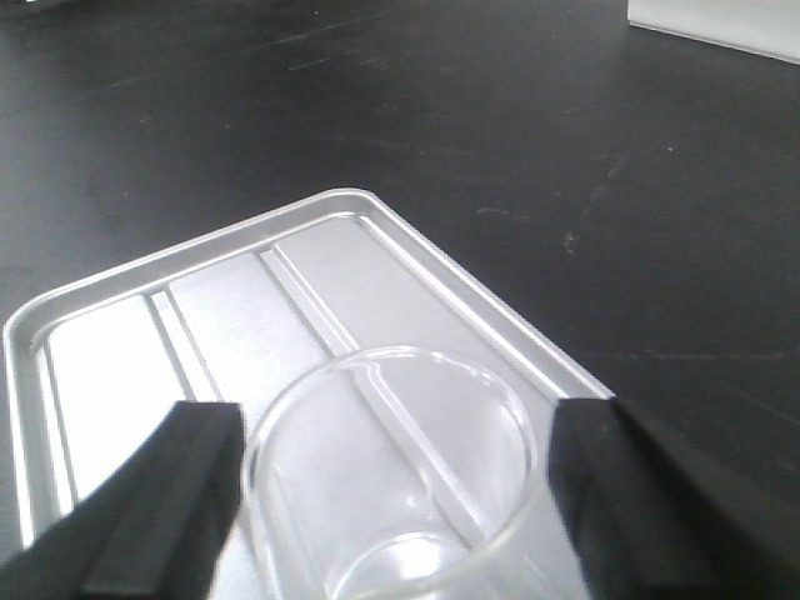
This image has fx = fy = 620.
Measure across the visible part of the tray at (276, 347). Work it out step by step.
Actual size ≈ 15.2 cm
Endpoints: (10, 402), (501, 302)
Size in the image = √((501 - 10)² + (402 - 302)²) = 501 px
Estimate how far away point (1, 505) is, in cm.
16.4
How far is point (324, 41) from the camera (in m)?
0.491
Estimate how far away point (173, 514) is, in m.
0.079
